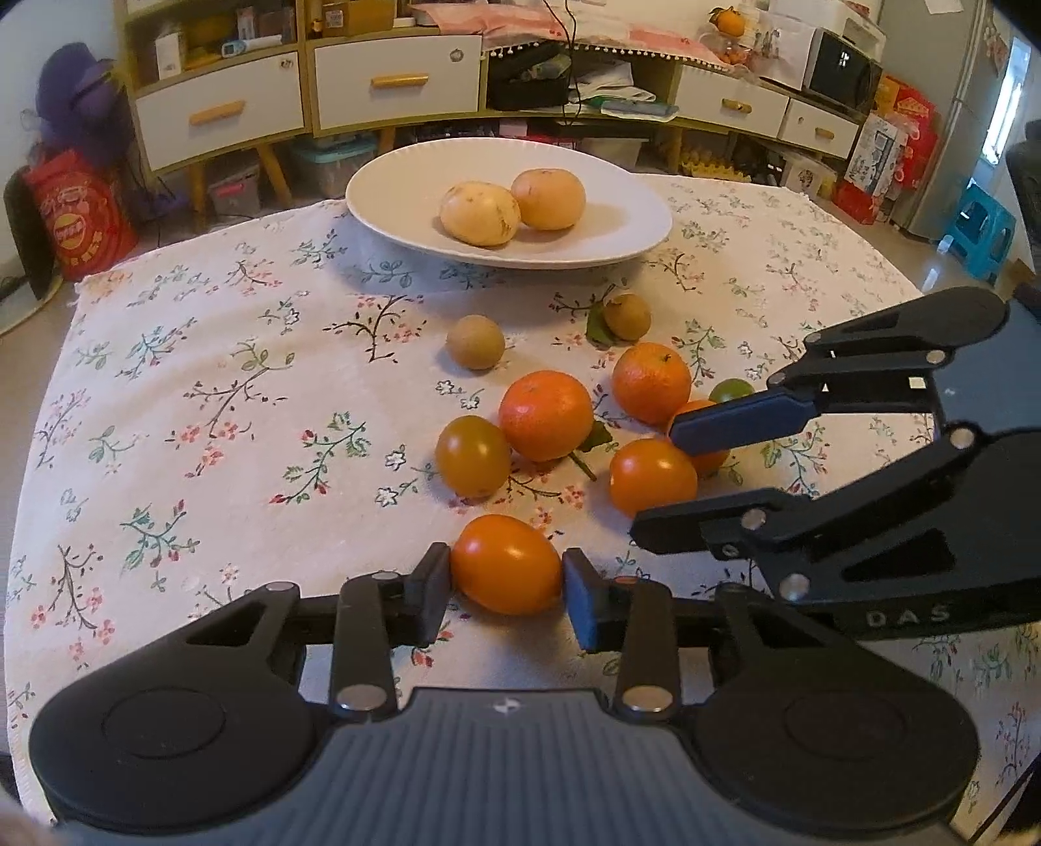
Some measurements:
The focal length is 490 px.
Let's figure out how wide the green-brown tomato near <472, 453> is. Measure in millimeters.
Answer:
29 mm
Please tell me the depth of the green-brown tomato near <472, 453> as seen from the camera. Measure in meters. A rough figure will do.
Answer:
0.18 m
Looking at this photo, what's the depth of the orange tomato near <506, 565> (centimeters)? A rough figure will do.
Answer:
14 cm
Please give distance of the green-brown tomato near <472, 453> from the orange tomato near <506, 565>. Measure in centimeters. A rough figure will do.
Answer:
5 cm
